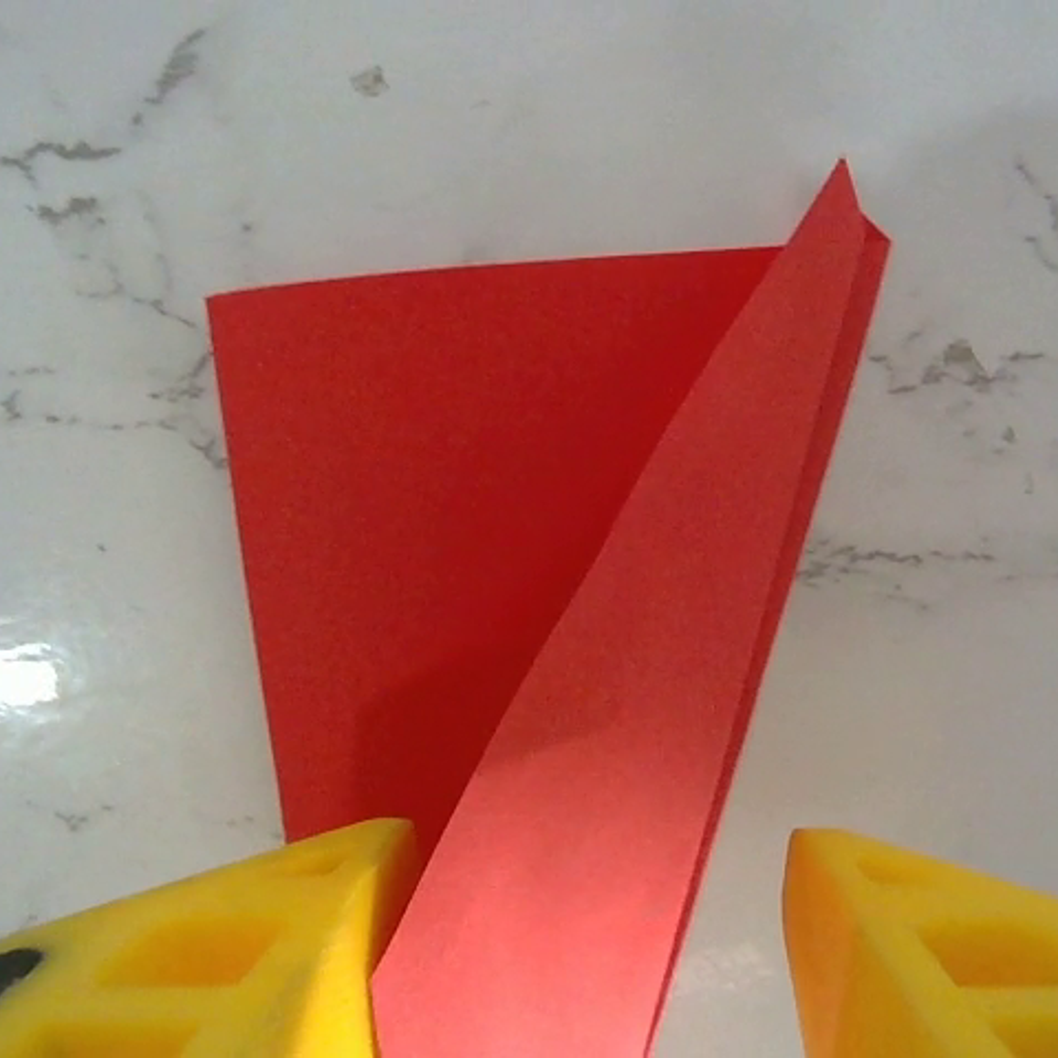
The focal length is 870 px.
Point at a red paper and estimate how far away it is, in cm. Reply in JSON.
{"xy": [525, 483], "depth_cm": 11.0}
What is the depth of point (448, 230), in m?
0.109
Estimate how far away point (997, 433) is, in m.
0.119
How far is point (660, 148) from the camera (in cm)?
11.1
